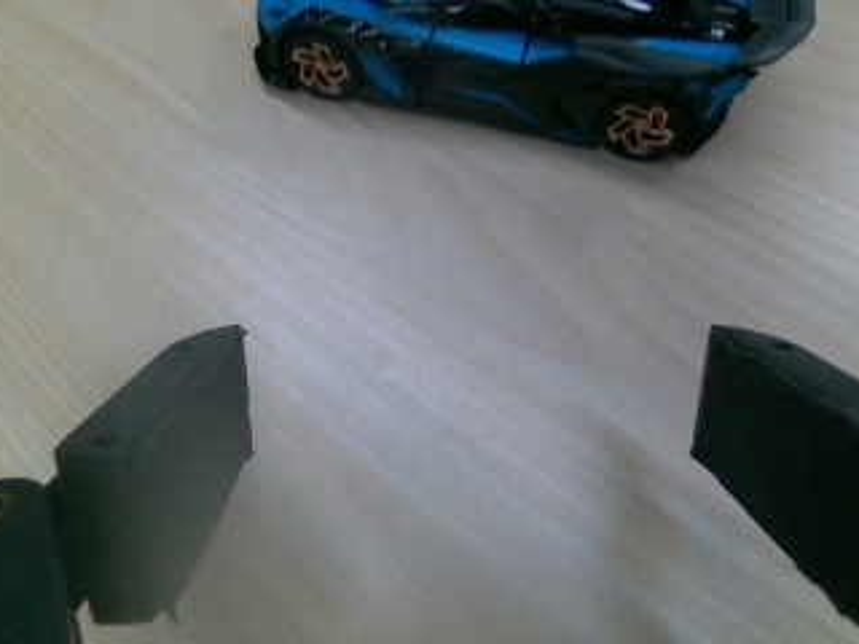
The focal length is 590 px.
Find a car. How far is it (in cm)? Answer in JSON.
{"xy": [616, 73], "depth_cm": 14.2}
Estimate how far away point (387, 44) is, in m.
0.154
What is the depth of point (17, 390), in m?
0.131
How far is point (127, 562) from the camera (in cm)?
6.3
